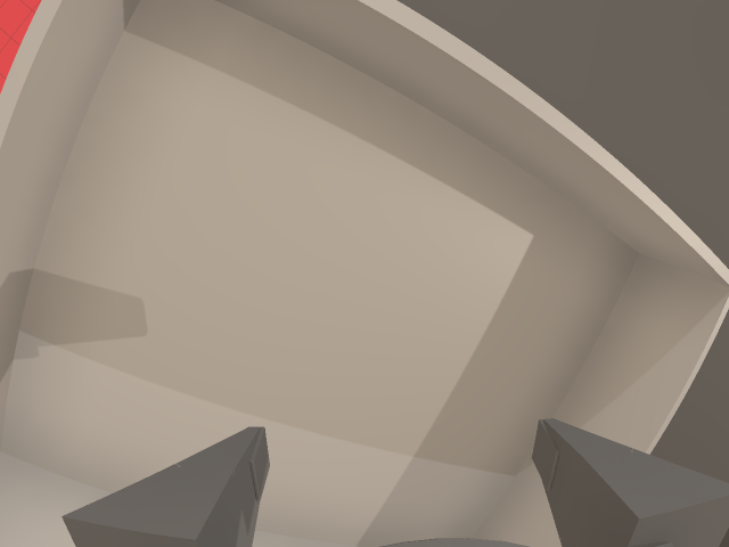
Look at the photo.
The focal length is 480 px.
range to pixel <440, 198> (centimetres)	20
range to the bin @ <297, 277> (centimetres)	19
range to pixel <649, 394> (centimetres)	21
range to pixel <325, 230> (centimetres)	19
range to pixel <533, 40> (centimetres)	20
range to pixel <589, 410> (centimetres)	24
